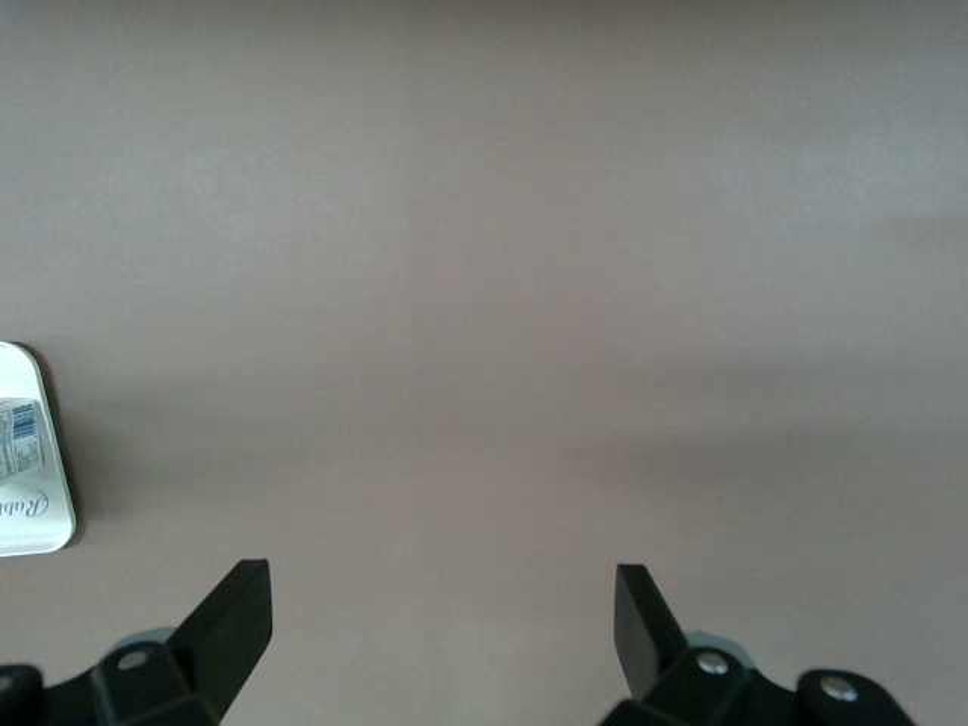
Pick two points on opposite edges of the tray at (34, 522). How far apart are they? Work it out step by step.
Actual size ~ 19.9 cm
Edge pixels: (38, 363), (38, 554)
Size in the image = 554 - 363 = 191 px
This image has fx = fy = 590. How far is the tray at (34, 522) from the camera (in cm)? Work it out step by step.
Distance from the camera = focal length * actual size / size in the image = 590 * 19.9 / 191 = 61.5 cm
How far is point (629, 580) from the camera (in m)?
0.137
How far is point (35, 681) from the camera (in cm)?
10.6
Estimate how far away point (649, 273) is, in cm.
54.8
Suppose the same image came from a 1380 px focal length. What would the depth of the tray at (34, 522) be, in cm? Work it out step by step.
Distance from the camera = focal length * actual size / size in the image = 1380 * 19.9 / 191 = 143.8 cm
